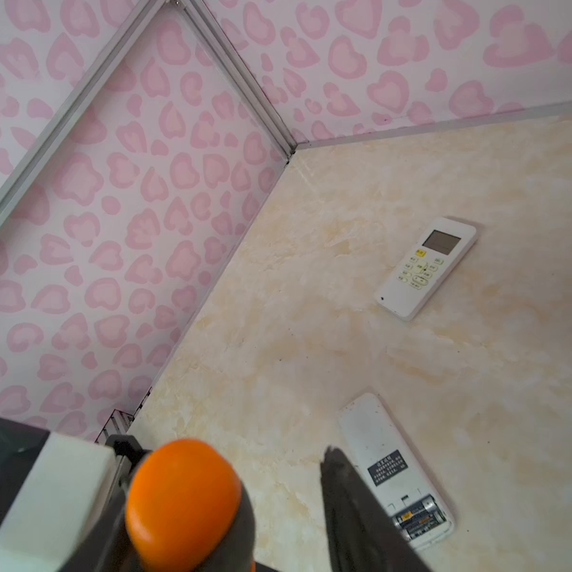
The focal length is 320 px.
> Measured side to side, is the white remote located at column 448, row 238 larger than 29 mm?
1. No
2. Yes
2
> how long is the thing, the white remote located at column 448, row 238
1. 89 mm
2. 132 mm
2
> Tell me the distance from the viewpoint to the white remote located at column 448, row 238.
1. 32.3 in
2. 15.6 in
2
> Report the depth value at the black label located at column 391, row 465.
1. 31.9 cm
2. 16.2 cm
1
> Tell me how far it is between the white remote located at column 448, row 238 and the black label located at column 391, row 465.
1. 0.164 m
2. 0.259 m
2
